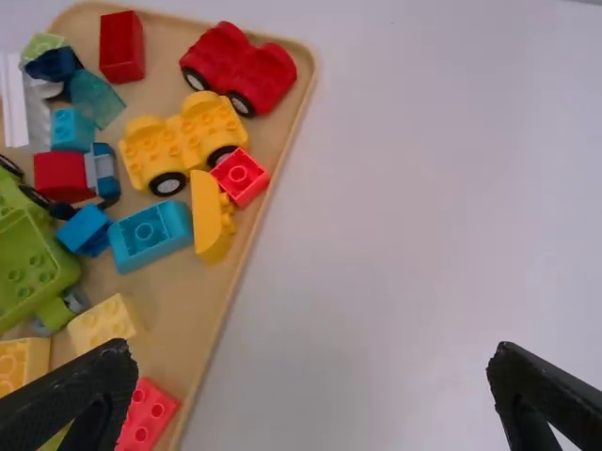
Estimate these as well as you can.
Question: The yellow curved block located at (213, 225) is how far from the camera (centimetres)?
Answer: 25.1

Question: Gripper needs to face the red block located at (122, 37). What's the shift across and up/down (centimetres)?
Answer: 16.8 to the left, 8.4 up

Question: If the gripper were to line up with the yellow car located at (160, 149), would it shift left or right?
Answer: left

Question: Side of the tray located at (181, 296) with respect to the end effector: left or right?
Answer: left

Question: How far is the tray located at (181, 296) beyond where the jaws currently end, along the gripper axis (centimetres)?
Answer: 15.0

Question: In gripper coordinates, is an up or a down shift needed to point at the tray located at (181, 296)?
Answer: down

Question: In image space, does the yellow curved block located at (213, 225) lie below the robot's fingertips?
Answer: no

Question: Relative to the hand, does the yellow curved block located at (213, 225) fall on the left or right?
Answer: left

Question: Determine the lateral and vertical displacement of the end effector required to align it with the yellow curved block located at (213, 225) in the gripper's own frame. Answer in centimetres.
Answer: 6.6 to the left, 3.6 down

